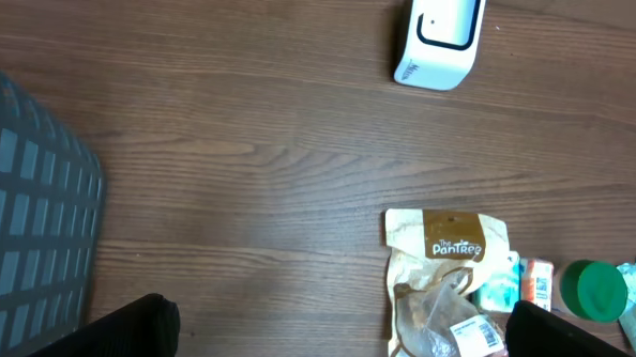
- Left or right of the gripper: the grey basket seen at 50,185?
[A] right
[B] left
- B
- How far away is the barcode label seen at 488,332 from the hand's fingertips?
[A] 674 mm
[B] 1324 mm
[C] 343 mm
[D] 175 mm
- C
- Is the fingertip distance to the green lid shorter than 630 mm?
[A] No
[B] Yes
- B
- How far should the end effector advance along its axis to be level with the grey basket?
[A] 38 mm
[B] 161 mm
[C] 78 mm
- B
